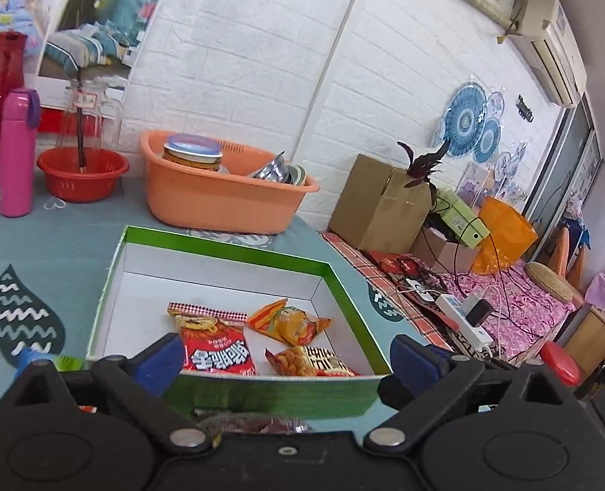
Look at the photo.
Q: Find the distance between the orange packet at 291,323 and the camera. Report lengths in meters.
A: 0.375 meters.
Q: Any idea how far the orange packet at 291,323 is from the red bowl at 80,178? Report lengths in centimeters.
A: 39.2 centimeters.
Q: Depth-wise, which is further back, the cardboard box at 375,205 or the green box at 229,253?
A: The cardboard box.
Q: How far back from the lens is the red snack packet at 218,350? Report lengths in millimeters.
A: 301 millimeters.
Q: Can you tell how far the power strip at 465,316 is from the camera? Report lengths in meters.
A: 0.757 meters.
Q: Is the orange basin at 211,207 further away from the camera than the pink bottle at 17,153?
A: Yes.
